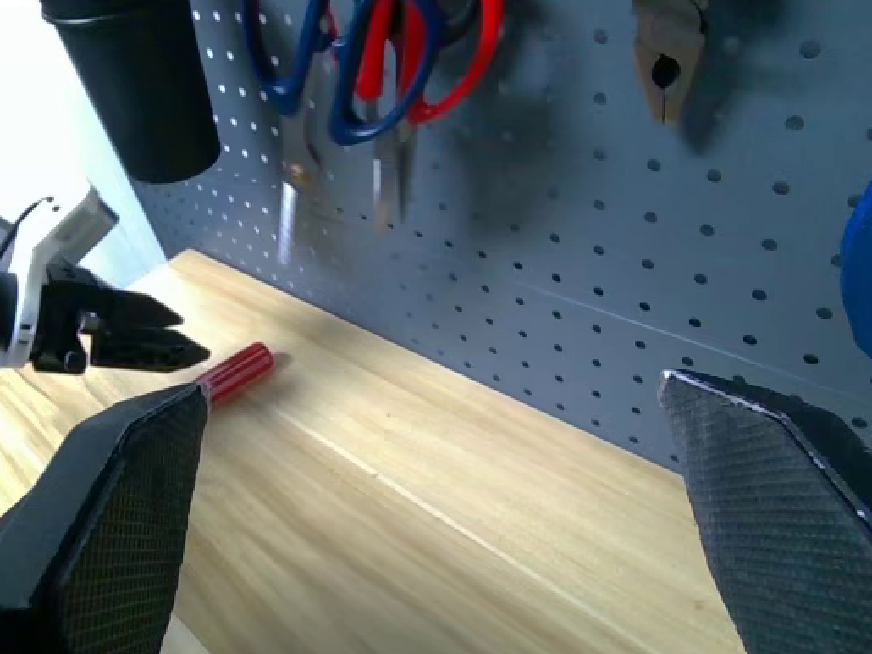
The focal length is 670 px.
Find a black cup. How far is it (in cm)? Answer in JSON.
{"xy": [126, 33], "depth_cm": 34.8}
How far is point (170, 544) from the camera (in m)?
0.08
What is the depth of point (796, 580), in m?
0.07
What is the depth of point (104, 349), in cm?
40.3
